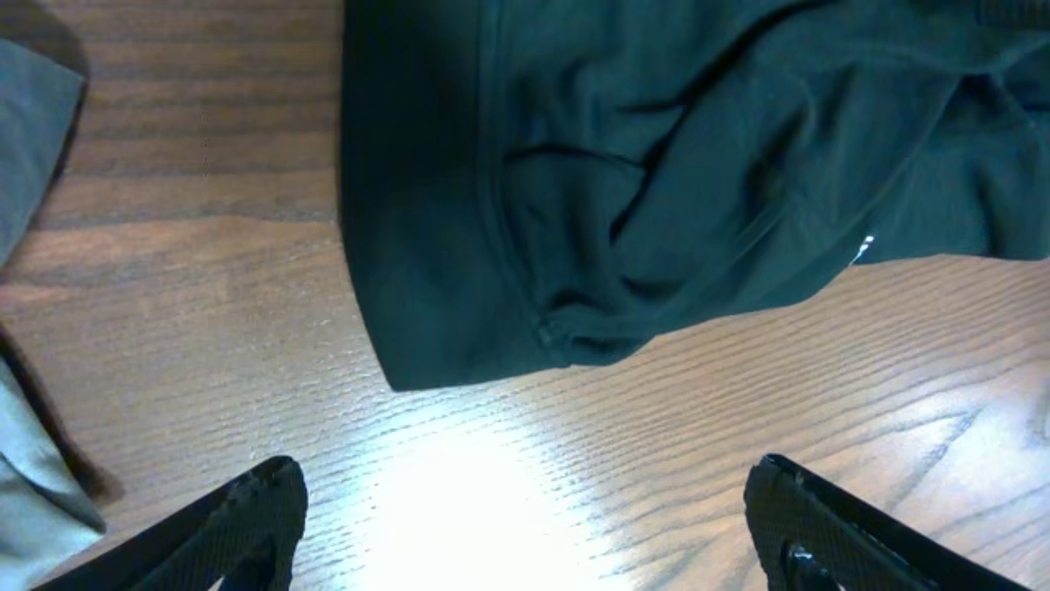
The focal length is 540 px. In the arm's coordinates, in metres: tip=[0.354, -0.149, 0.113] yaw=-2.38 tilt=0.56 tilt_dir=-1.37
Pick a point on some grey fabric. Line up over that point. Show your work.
Grey fabric: pixel (53, 526)
Where the gripper would land: (430, 385)
Error right in the image ≈ -0.114 m
Error up in the image ≈ -0.035 m
Image right, in the arm's axes = (cos(yaw), sin(yaw)) = (cos(-2.38), sin(-2.38)) = (-0.724, -0.690)
Image up, in the arm's axes = (-sin(yaw), cos(yaw)) = (0.690, -0.724)
Move = error right * image right + error up * image up = -0.114 * (-0.724, -0.690) + (-0.035) * (0.690, -0.724) = (0.058, 0.104) m
New position = tip + move = (0.354, -0.149) + (0.058, 0.104) = (0.412, -0.045) m
Distance to move = sqrt(0.058^2 + 0.104^2) = 0.119 m
Lined up already (within 0.02 m)? 0.119 >= 0.02, so no
